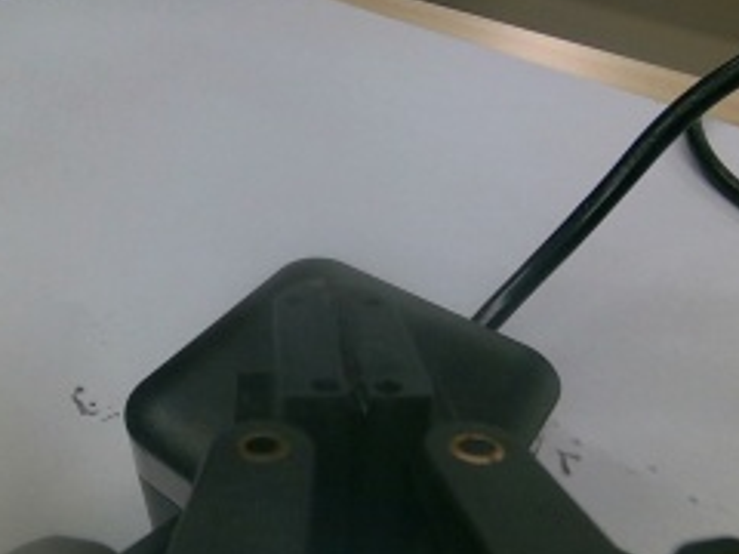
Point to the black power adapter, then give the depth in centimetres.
494,373, 10.2 cm
